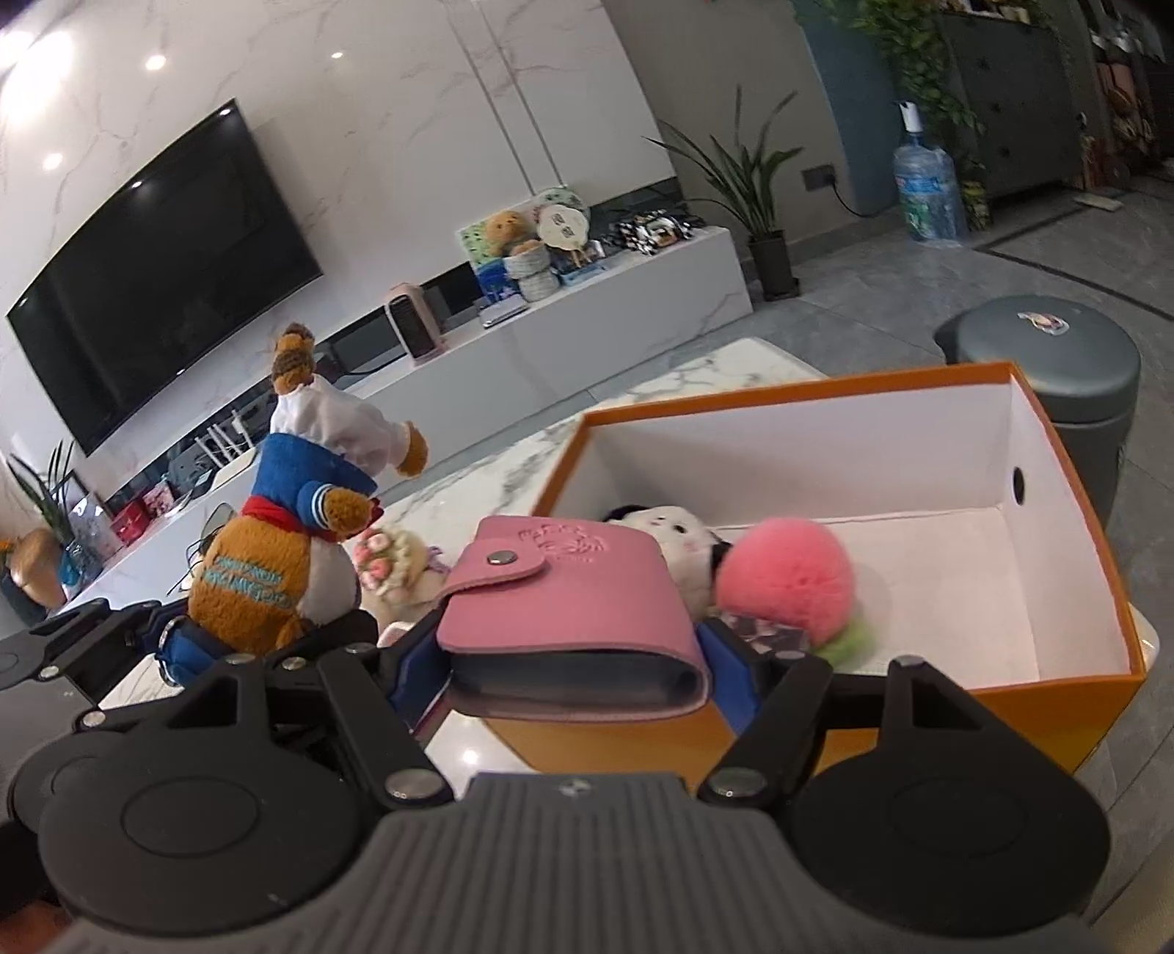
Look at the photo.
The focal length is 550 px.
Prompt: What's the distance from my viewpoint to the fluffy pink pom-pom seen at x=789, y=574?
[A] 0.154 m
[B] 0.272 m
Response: [B] 0.272 m

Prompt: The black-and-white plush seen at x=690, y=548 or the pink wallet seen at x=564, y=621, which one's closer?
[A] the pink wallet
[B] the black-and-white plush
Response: [A] the pink wallet

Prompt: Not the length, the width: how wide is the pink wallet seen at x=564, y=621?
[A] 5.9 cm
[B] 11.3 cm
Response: [A] 5.9 cm

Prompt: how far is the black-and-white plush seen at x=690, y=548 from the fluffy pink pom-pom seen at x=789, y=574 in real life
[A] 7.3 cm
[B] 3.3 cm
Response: [A] 7.3 cm

